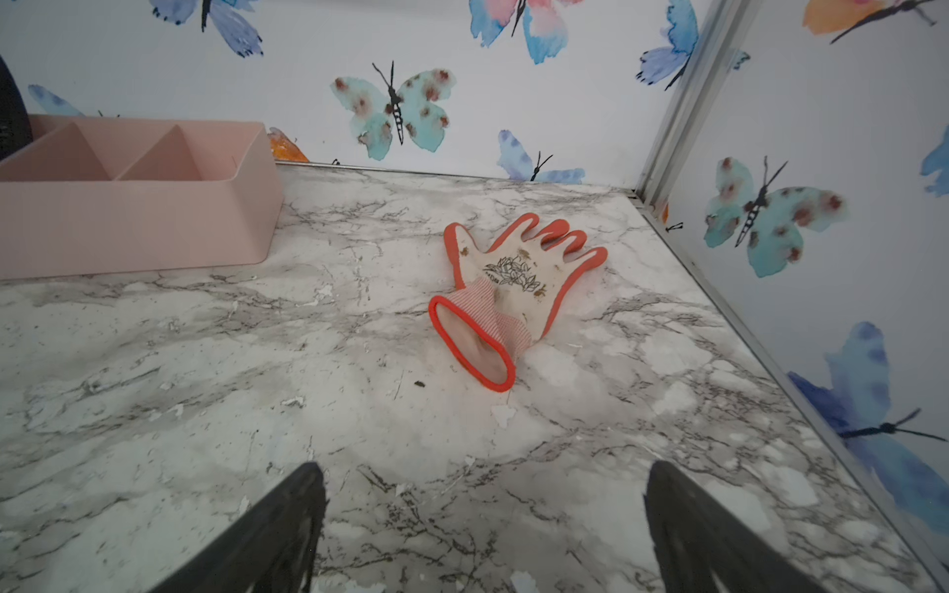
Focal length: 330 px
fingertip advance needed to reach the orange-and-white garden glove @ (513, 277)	189 millimetres.
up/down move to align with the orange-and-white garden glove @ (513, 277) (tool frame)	23 millimetres down.
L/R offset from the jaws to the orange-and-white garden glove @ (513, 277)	28 millimetres to the right.
